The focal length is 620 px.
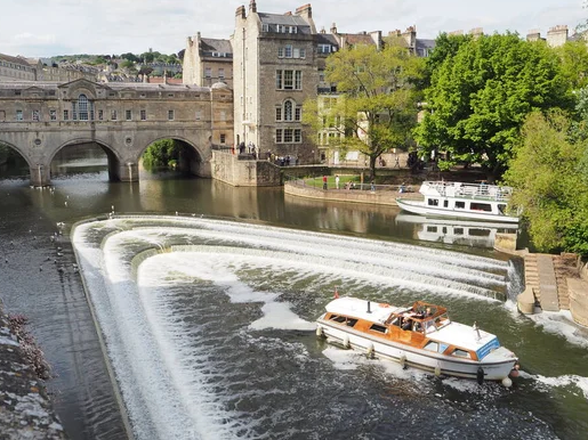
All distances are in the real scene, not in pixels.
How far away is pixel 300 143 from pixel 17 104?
2914 cm

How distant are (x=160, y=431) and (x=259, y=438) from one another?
2.67 metres

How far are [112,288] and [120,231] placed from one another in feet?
38.9

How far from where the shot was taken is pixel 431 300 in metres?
27.2

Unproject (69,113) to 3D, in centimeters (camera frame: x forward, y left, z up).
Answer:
(6379, 2294, 1089)

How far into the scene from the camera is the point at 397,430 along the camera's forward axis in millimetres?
17420

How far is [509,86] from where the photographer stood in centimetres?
4645

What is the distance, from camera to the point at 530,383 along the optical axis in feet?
65.9

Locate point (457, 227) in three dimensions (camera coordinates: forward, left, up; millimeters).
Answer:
(43606, -11551, -524)

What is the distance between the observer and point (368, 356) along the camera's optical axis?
2213 cm

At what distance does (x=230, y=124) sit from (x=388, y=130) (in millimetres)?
23378

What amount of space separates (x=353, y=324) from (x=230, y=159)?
43.5 meters

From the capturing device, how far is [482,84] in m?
48.6

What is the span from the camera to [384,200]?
5236 cm

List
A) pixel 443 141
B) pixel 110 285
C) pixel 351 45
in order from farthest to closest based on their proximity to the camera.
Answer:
pixel 351 45 → pixel 443 141 → pixel 110 285

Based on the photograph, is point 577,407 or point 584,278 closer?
point 577,407

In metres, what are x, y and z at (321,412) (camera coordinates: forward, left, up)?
(18.19, -0.81, -5.65)

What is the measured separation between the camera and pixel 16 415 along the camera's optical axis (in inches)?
377

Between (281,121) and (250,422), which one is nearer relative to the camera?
(250,422)

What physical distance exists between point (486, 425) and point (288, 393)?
19.5ft

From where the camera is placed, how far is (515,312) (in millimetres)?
25949

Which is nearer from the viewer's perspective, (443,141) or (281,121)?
(443,141)

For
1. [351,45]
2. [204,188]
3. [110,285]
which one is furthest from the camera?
[351,45]
